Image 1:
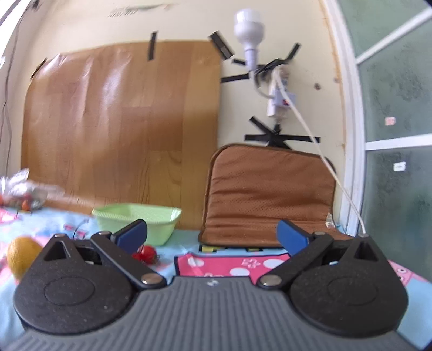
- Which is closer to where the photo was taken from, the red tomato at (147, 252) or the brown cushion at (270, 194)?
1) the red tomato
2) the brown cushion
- 1
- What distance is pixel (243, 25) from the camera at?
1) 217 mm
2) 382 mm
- 2
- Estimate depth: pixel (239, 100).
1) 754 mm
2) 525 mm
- 2
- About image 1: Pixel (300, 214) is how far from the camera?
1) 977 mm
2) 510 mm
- 2
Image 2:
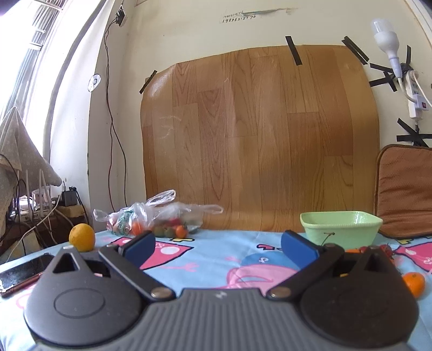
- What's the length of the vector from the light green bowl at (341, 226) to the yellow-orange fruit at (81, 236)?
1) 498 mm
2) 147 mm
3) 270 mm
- 1
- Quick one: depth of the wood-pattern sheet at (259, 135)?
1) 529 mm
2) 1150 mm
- 1
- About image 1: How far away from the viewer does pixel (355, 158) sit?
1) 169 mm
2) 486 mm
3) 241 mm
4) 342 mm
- 2
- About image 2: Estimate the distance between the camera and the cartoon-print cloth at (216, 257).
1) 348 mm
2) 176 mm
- 1
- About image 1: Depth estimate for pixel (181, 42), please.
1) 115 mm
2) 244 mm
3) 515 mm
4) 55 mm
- 3
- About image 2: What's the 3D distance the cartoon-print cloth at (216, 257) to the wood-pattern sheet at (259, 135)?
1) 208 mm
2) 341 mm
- 2
